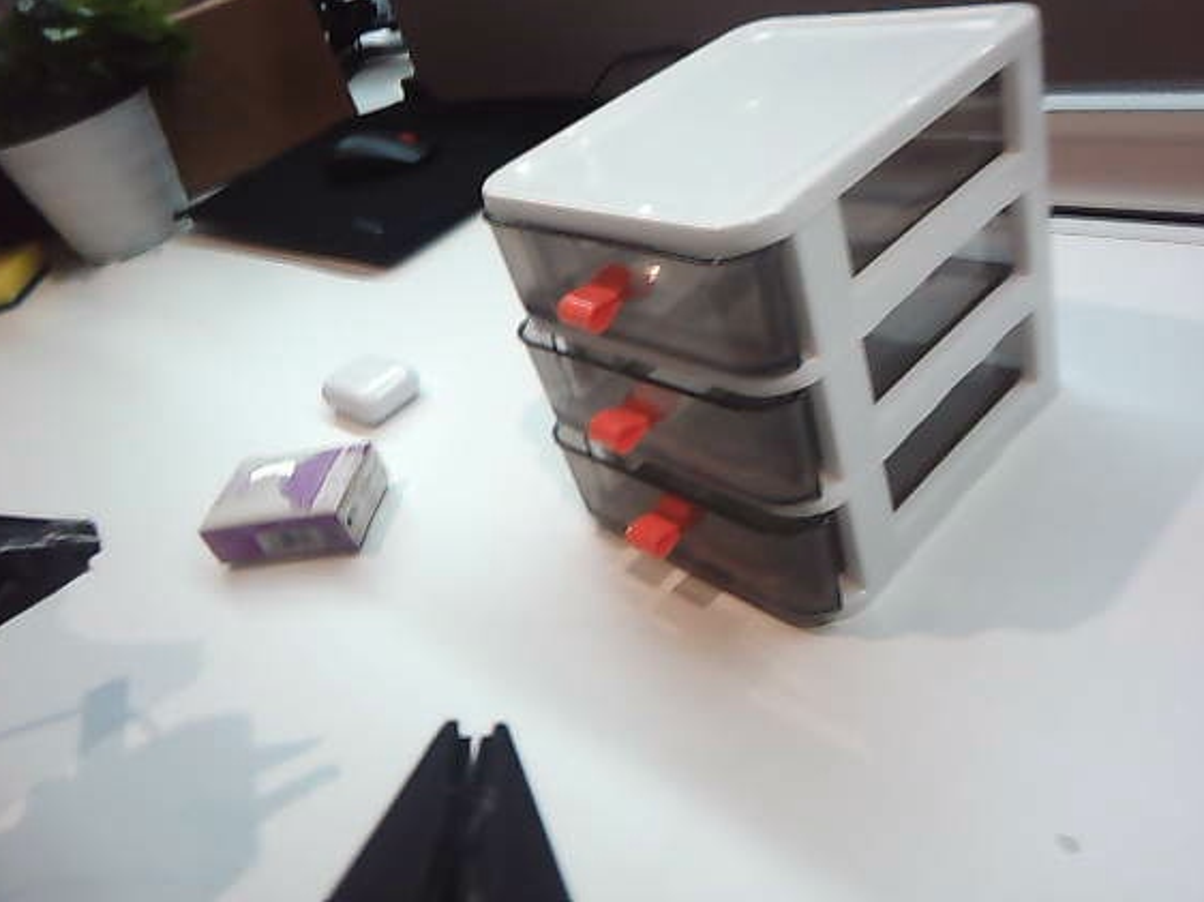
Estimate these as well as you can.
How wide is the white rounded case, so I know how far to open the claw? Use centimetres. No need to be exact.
5 cm.
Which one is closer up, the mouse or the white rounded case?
The white rounded case.
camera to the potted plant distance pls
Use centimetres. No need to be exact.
91 cm.
